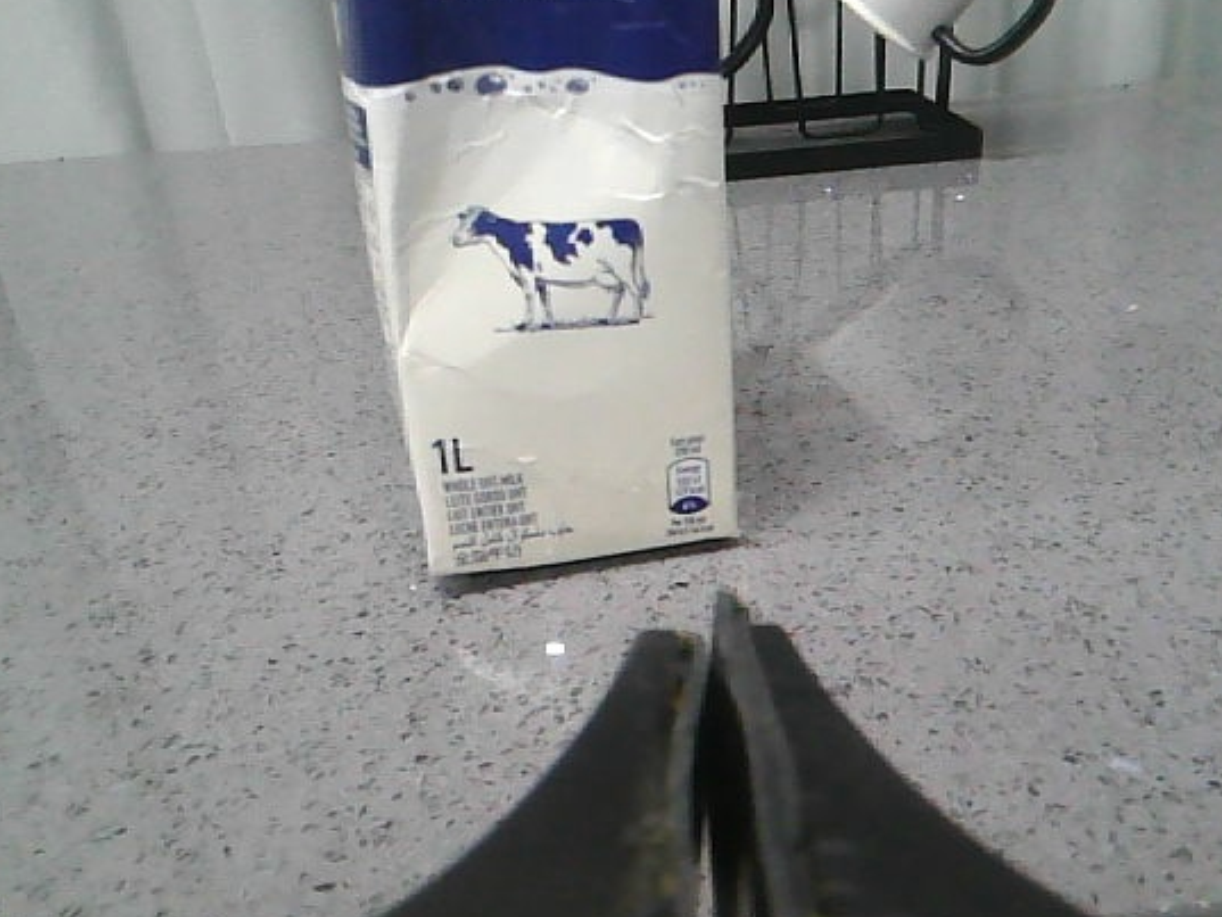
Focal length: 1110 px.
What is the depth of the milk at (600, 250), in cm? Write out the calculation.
True size ≈ 7.3 cm
Endpoints: (372, 262), (725, 245)
Size in pixels = √((725 - 372)² + (262 - 245)²) = 353 px
Distance from the camera = focal length · true size / size in pixels = 1110 · 7.3 / 353 = 23.0 cm
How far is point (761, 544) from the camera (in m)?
0.273
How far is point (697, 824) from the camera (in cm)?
8.9
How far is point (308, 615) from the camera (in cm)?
25.8
